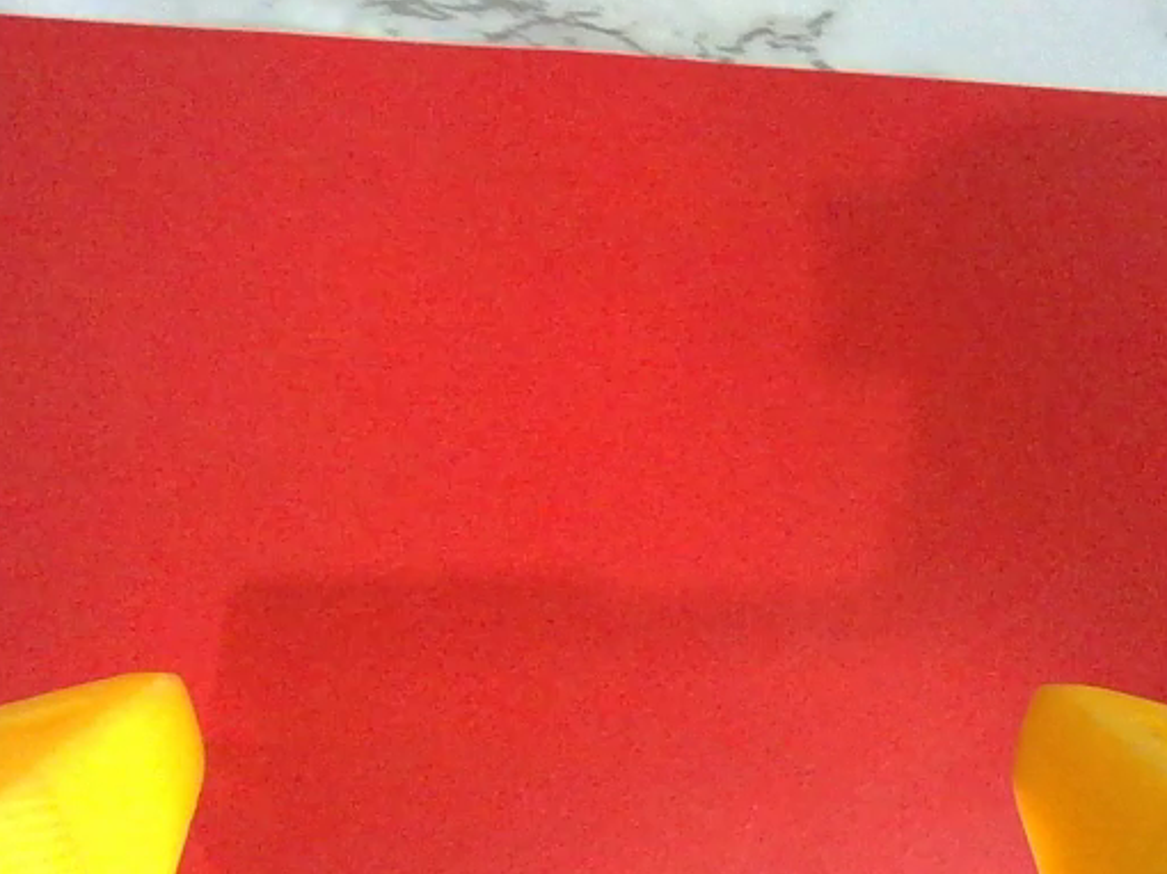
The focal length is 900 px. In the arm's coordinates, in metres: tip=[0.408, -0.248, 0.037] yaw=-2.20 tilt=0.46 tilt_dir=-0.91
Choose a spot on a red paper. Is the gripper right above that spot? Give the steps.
Red paper: pixel (614, 465)
Going straight down, the gripper lands at: (584, 659)
Error right in the picture ≈ 0.003 m
Error up in the picture ≈ 0.026 m
Picture right, in the arm's axes = (cos(yaw), sin(yaw)) = (cos(-2.20), sin(-2.20)) = (-0.589, -0.808)
Picture up, in the arm's axes = (-sin(yaw), cos(yaw)) = (0.808, -0.589)
Move = error right × picture right + error up × picture up = 0.003 × (-0.589, -0.808) + 0.026 × (0.808, -0.589) = (0.019, -0.018) m
New position = tip + move = (0.408, -0.248) + (0.019, -0.018) = (0.427, -0.266) m
Distance to move = √(0.019² + (-0.018)²) = 0.026 m
Lined up (within 0.02 m)? 0.026 ≥ 0.02, so no
